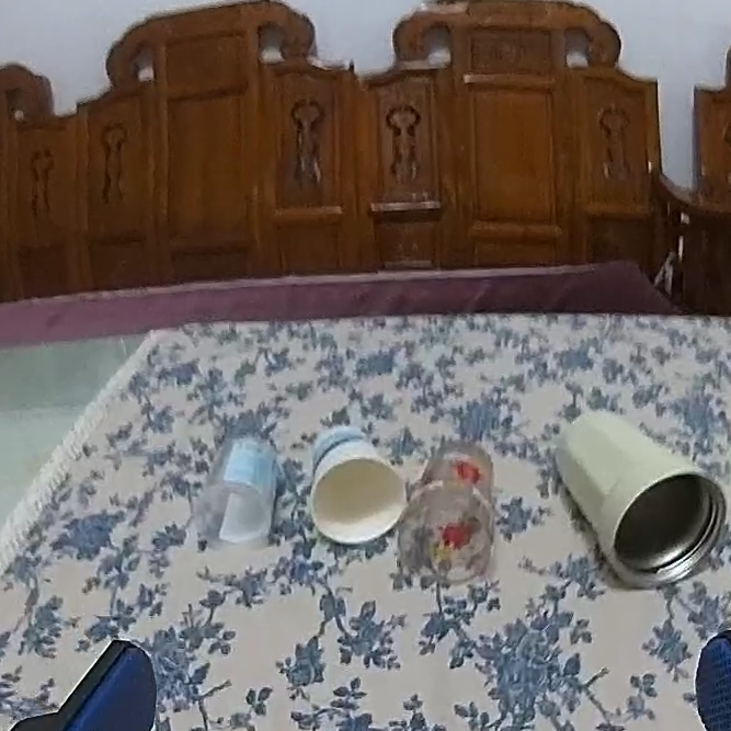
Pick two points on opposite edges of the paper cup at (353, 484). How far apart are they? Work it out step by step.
Physical size: about 6.8 cm
Edges: (313, 521), (382, 458)
Size in the image = sqrt((382 - 313)^2 + (521 - 458)^2) = 93 px
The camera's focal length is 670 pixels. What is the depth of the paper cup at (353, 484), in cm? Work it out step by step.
Distance from the camera = focal length * physical size / size in the image = 670 * 6.8 / 93 = 49.0 cm
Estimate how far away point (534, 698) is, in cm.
37.5
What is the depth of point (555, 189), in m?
1.447
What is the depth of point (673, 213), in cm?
131.5
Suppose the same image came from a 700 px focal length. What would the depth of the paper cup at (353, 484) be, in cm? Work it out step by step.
Distance from the camera = focal length * physical size / size in the image = 700 * 6.8 / 93 = 51.2 cm
